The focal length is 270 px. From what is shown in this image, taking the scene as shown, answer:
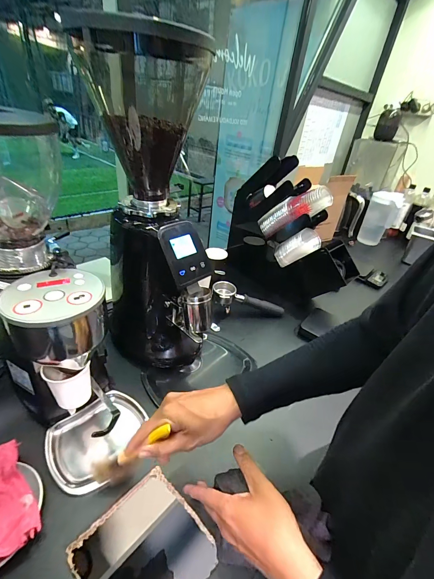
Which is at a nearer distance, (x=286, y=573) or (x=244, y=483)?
(x=286, y=573)

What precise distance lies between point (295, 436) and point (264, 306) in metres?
0.38

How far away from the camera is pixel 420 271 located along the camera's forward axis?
1.050 ft

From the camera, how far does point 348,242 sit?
4.753 ft

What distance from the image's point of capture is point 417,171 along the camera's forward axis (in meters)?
1.46

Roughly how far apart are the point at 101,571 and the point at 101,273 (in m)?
0.70

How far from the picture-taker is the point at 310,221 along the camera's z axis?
0.81 metres

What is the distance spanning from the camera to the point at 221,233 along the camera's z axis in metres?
2.09

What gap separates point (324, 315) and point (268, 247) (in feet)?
1.20

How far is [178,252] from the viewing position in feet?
1.62

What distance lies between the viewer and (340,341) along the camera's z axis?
1.264 feet

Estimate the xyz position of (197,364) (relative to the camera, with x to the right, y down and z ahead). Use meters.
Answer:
(-0.048, 0.182, 0.670)

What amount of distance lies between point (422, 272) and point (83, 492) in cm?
55.6

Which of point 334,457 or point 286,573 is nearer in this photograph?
point 286,573

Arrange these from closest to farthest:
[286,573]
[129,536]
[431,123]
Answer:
[286,573] → [129,536] → [431,123]

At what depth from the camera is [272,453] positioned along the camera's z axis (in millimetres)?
513

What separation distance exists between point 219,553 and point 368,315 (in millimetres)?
383

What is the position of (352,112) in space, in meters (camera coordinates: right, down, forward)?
(0.719, -0.936, 1.452)

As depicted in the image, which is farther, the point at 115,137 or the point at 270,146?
the point at 270,146

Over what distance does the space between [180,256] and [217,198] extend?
1.66 meters

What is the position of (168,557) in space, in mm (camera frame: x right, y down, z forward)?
(-182, 1008, 1031)

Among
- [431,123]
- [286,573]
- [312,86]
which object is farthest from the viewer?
[431,123]

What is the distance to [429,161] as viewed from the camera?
1415 mm
